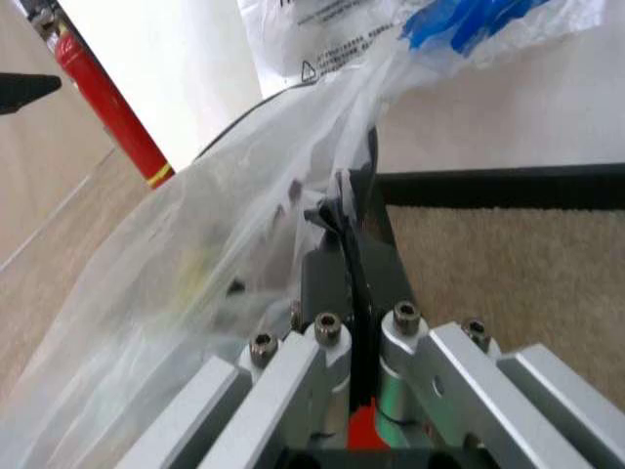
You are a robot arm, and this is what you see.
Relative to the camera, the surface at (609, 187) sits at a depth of 0.354 m.
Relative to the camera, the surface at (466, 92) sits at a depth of 0.371 m.
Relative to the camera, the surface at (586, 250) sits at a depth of 0.361 m.
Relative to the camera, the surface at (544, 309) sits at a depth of 0.355 m.
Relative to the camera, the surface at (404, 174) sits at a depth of 0.503 m.
